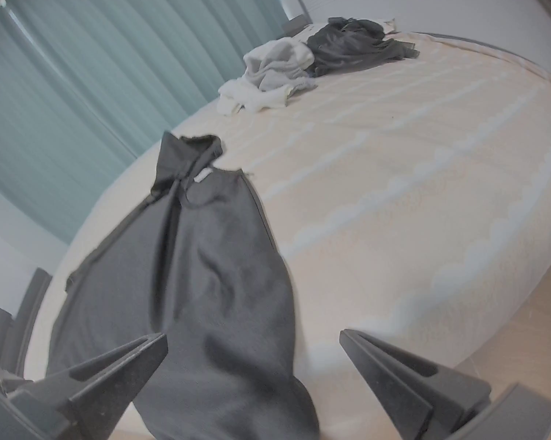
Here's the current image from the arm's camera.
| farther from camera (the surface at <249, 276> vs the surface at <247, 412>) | surface at <249, 276> |
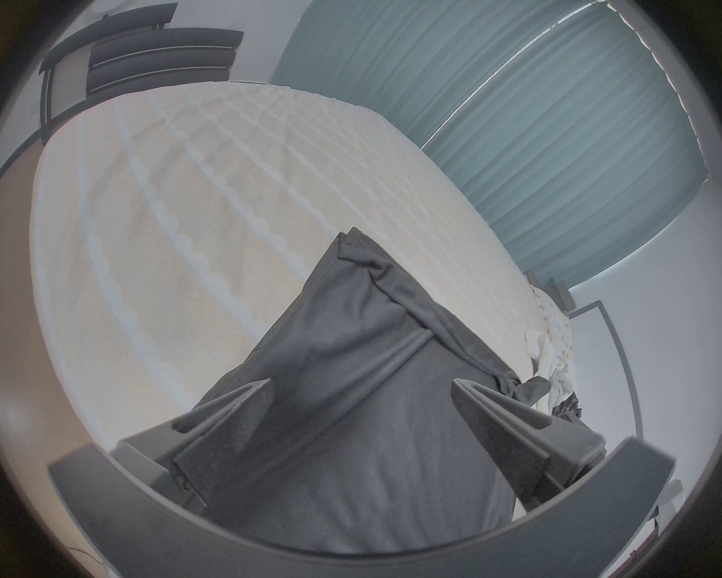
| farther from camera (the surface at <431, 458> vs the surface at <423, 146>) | surface at <423, 146> |
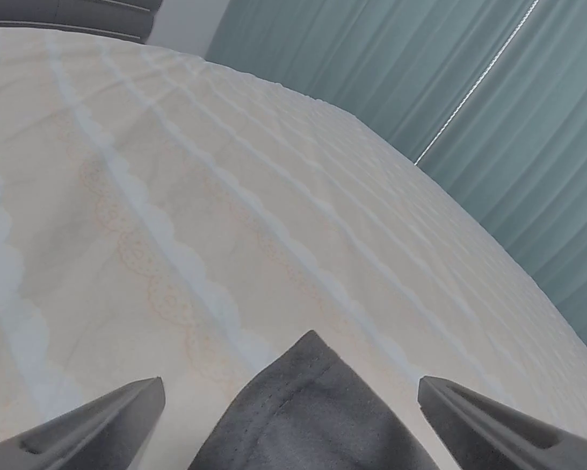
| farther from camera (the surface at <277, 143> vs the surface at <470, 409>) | surface at <277, 143> |
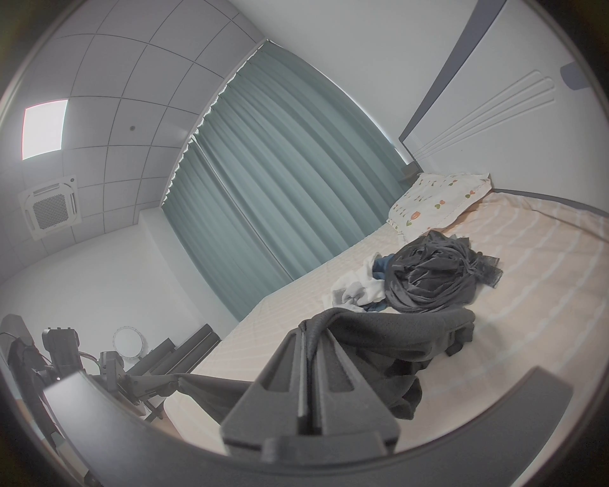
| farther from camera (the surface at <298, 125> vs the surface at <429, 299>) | surface at <298, 125> |
